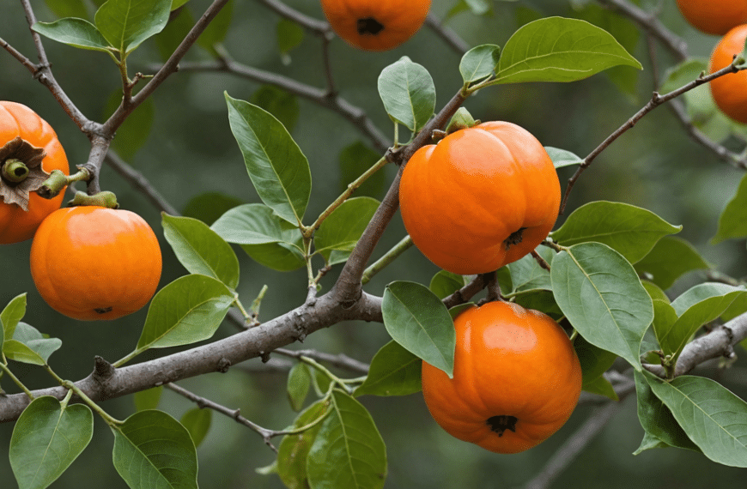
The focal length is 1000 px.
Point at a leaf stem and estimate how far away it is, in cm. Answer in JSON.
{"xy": [344, 196], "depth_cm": 46.3}
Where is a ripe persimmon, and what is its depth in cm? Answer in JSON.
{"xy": [505, 379], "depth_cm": 42.3}
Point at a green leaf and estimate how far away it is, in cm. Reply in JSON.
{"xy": [560, 51], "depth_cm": 42.4}
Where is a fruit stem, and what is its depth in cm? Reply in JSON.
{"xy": [61, 182], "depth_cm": 45.4}
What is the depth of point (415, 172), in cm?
41.2
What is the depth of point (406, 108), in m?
0.454
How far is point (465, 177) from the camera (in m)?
0.400
